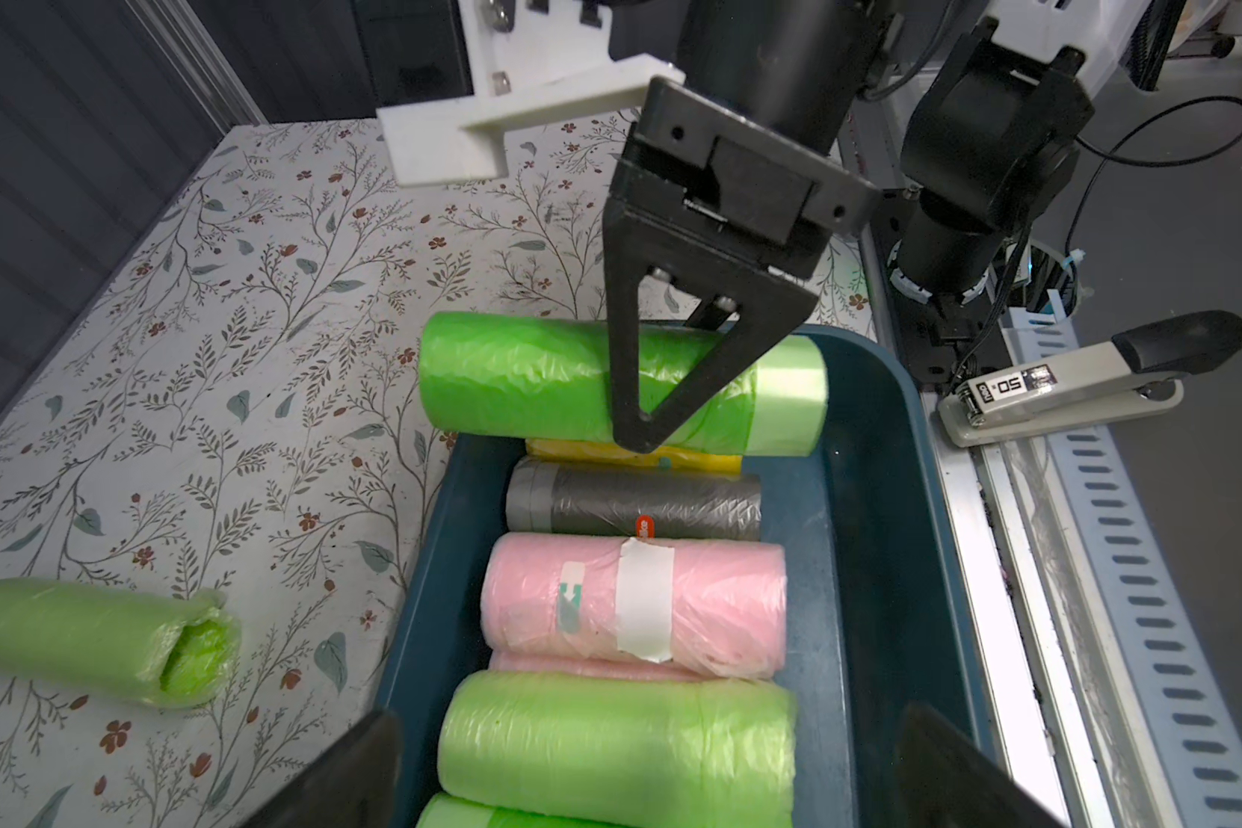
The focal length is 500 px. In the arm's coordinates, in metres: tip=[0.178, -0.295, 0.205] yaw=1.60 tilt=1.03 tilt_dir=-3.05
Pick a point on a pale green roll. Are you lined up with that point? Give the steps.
Pale green roll: at (90, 640)
Where the gripper would land, going straight down: (675, 753)
Gap right in the picture ≈ -0.309 m
Gap up in the picture ≈ 0.053 m
Picture right, in the arm's axes = (cos(yaw), sin(yaw)) = (cos(1.60), sin(1.60)) = (-0.029, 1.000)
Picture up, in the arm's axes = (-sin(yaw), cos(yaw)) = (-1.000, -0.029)
Move = gap right × picture right + gap up × picture up = -0.309 × (-0.029, 1.000) + 0.053 × (-1.000, -0.029) = (-0.044, -0.311) m
New position = tip + move = (0.178, -0.295) + (-0.044, -0.311) = (0.134, -0.606) m
Length of the move = √((-0.044)² + (-0.311)²) = 0.314 m
Lined up (within 0.02 m)? 0.314 ≥ 0.02, so no
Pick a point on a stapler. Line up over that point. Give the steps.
Stapler: at (1076, 380)
Where the gripper would land, going straight down: (675, 753)
Gap right in the picture ≈ 0.237 m
Gap up in the picture ≈ 0.176 m
Picture right, in the arm's axes = (cos(yaw), sin(yaw)) = (cos(1.60), sin(1.60)) = (-0.029, 1.000)
Picture up, in the arm's axes = (-sin(yaw), cos(yaw)) = (-1.000, -0.029)
Move = gap right × picture right + gap up × picture up = 0.237 × (-0.029, 1.000) + 0.176 × (-1.000, -0.029) = (-0.183, 0.232) m
New position = tip + move = (0.178, -0.295) + (-0.183, 0.232) = (-0.005, -0.063) m
Length of the move = √((-0.183)² + 0.232²) = 0.295 m
Already lined up (within 0.02 m)? 0.295 ≥ 0.02, so no
